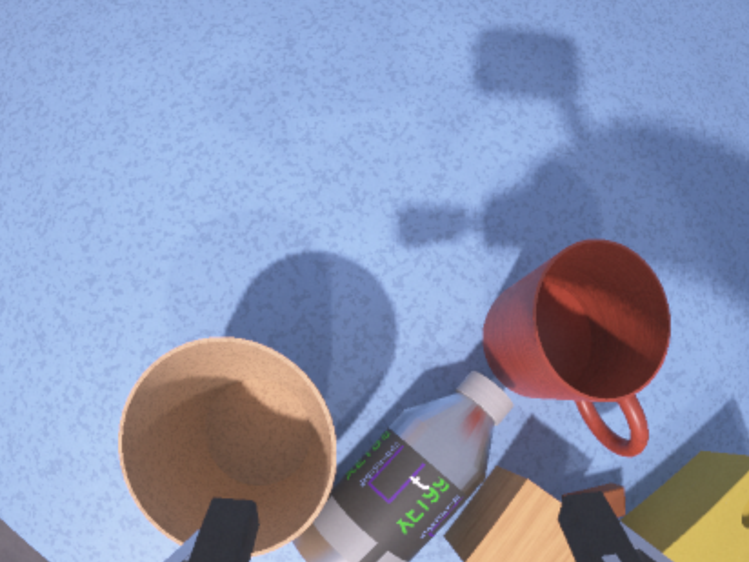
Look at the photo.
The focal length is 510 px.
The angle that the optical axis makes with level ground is 77 degrees.
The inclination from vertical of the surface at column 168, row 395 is 5 degrees.
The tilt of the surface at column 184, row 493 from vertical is 7 degrees.
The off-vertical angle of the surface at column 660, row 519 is 0 degrees.
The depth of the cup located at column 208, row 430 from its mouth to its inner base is 8.9cm.
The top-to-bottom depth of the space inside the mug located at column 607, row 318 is 8.1cm.
